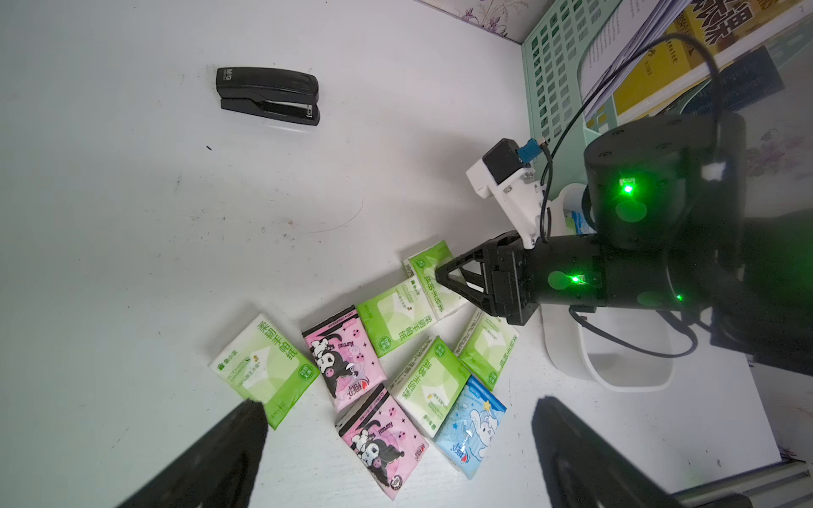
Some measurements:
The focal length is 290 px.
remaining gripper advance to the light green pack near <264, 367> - 10.9 cm
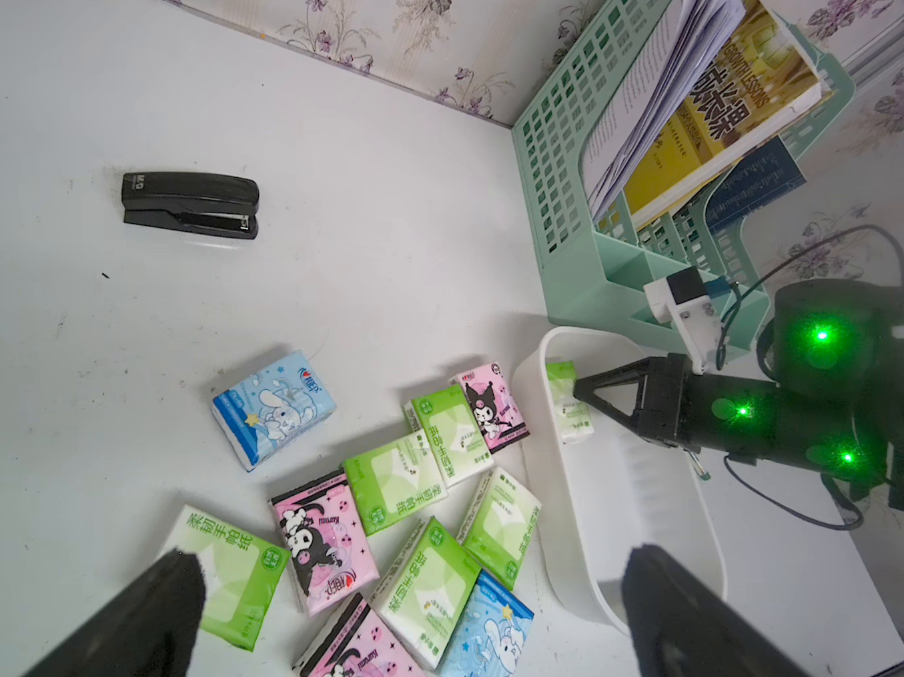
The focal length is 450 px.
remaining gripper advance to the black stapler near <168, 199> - 29.5 cm
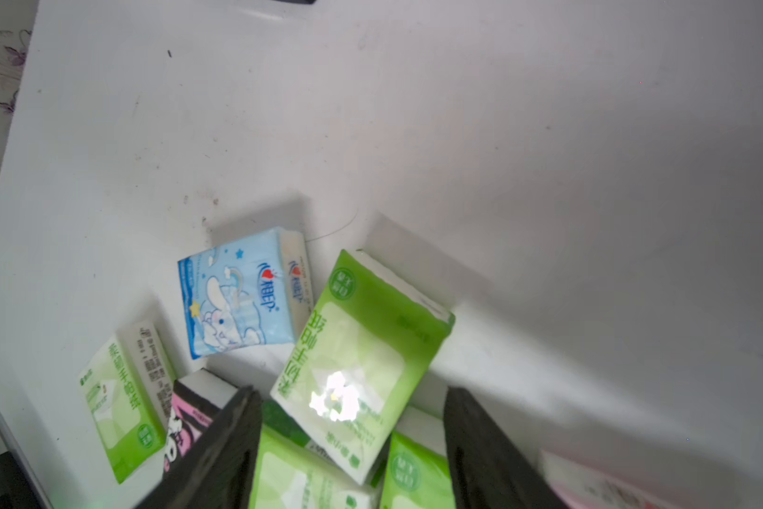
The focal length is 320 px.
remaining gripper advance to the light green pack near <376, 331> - 3.0 cm
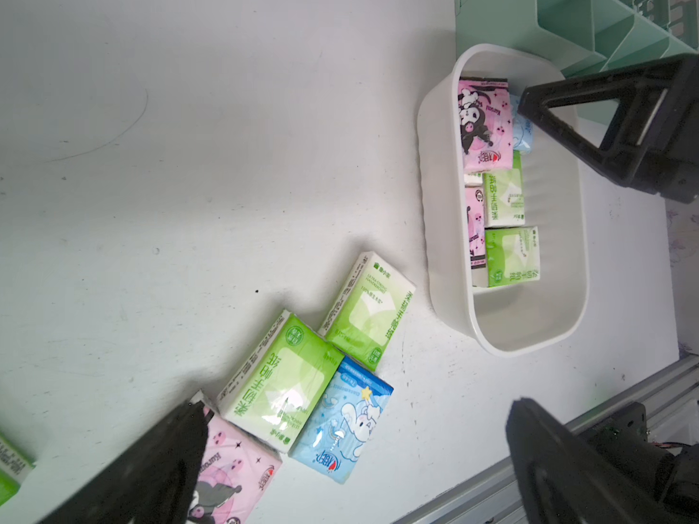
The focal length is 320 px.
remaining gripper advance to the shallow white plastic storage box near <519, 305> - 21.8 cm
